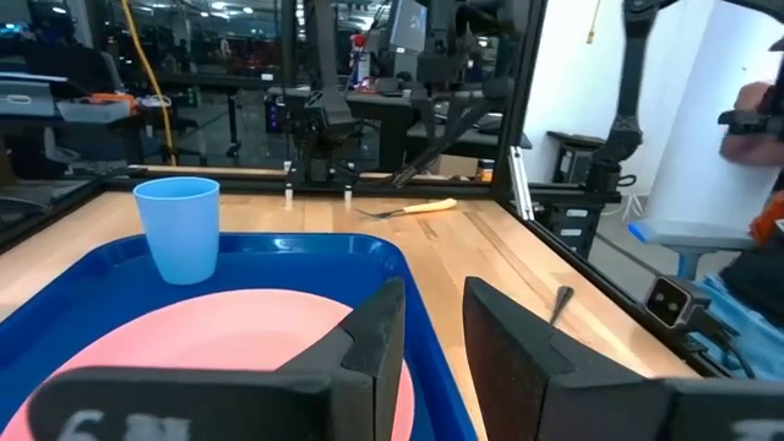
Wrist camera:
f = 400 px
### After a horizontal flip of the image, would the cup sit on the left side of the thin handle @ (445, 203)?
no

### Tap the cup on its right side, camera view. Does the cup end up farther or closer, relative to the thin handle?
farther

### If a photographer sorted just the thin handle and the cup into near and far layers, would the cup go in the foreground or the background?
the foreground

